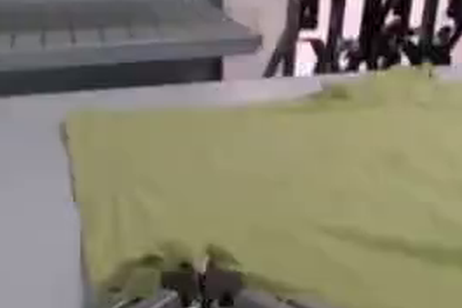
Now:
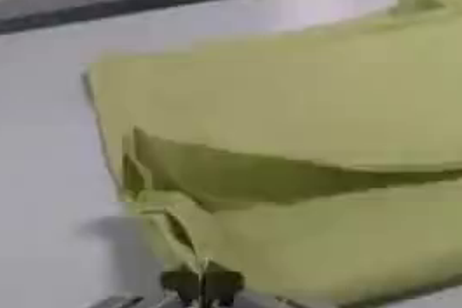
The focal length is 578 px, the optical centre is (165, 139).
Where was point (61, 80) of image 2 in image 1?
[3, 152]
